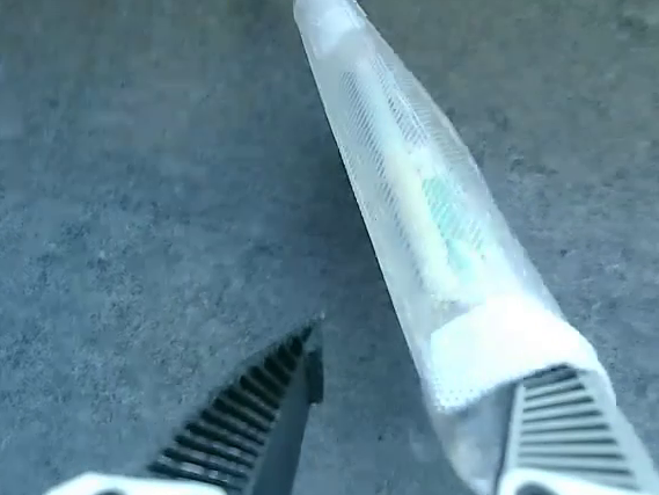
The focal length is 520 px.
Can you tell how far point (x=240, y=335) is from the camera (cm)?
Roughly 29.0 centimeters.
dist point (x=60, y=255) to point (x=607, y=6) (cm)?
Somewhere around 36.4 centimeters.
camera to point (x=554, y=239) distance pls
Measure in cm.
Close to 29.0 centimeters.
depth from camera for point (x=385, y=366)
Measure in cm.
28.0 centimeters, roughly.
